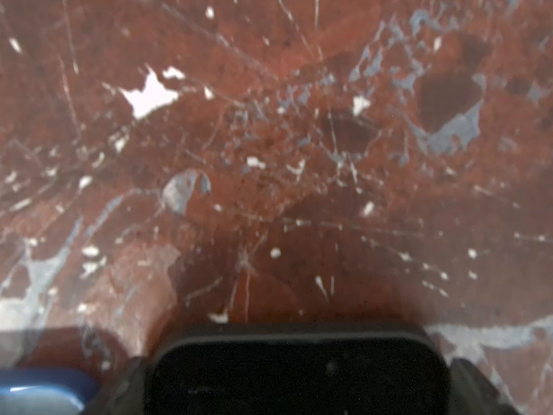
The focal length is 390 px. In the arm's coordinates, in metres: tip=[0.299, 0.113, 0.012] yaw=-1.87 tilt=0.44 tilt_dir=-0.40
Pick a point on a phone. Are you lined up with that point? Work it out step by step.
Phone: pixel (286, 411)
Where the gripper would land: (297, 375)
Offset right in the picture ≈ -0.003 m
Offset up in the picture ≈ -0.005 m
Picture right, in the arm's axes = (cos(yaw), sin(yaw)) = (cos(-1.87), sin(-1.87)) = (-0.295, -0.956)
Picture up, in the arm's axes = (-sin(yaw), cos(yaw)) = (0.956, -0.295)
Move = offset right · picture right + offset up · picture up = -0.003 · (-0.295, -0.956) + (-0.005) · (0.956, -0.295) = (-0.004, 0.004) m
New position = tip + move = (0.299, 0.113) + (-0.004, 0.004) = (0.295, 0.117) m
Distance to move = √((-0.004)² + 0.004²) = 0.006 m
Lined up (within 0.02 m)? 0.006 < 0.02, so yes
